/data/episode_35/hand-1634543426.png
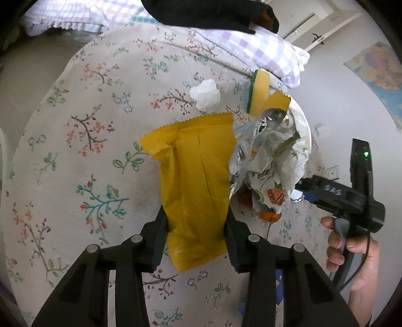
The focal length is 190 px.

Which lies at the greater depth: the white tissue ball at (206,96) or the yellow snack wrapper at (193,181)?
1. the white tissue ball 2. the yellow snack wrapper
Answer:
1
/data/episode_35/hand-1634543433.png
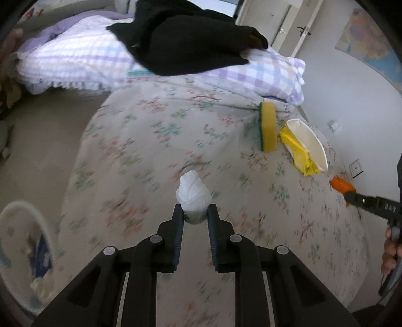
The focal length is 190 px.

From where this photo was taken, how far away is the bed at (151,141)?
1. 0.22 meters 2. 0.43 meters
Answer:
1
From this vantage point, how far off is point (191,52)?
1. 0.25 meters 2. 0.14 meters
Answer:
1
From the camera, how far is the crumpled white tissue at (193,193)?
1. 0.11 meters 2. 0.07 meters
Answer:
1
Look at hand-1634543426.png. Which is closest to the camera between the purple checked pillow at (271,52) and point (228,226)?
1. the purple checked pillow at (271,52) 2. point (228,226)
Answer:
2
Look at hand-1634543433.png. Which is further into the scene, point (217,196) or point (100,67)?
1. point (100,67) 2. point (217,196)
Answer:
1
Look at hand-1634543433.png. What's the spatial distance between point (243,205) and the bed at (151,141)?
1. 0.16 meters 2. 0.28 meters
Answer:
1
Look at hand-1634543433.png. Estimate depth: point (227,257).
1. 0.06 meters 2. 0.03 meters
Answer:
1
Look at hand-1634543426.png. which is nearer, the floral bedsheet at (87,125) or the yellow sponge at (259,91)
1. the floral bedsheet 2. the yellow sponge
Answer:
1
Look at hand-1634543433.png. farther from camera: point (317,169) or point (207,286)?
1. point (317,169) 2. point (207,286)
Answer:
1
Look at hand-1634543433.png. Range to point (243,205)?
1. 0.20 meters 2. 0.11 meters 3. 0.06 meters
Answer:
1
